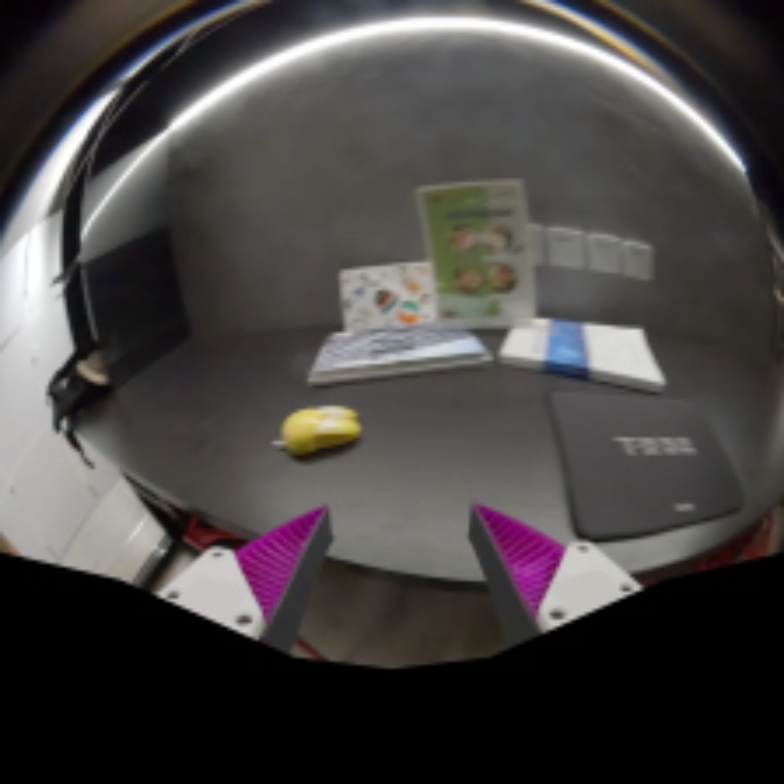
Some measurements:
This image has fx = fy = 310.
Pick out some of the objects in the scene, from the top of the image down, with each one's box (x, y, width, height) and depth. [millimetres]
green book: [416, 182, 120, 147]; 578 mm
white patterned card: [340, 262, 98, 70]; 688 mm
white and blue book: [497, 318, 168, 74]; 435 mm
white and blue book: [308, 326, 186, 59]; 566 mm
yellow computer mouse: [276, 406, 84, 49]; 338 mm

